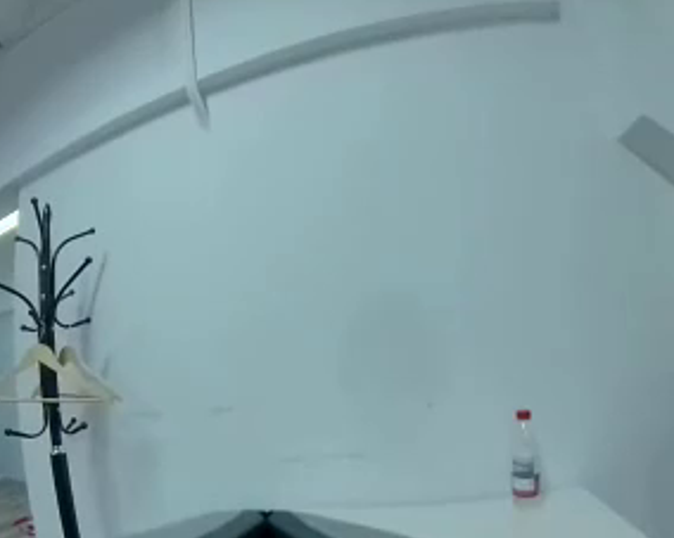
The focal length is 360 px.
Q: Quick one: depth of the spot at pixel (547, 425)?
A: The depth is 32.4 inches.
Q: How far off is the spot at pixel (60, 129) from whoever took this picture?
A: The depth is 52.7 inches.
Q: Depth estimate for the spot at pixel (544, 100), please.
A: 40.9 inches.
